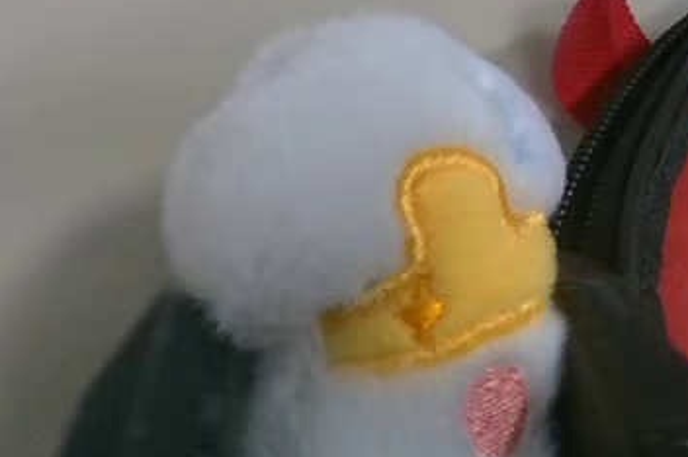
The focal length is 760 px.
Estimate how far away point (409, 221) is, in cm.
7.1
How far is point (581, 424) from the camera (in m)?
0.069
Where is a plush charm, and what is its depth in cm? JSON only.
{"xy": [364, 194], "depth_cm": 7.1}
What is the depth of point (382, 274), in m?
0.070
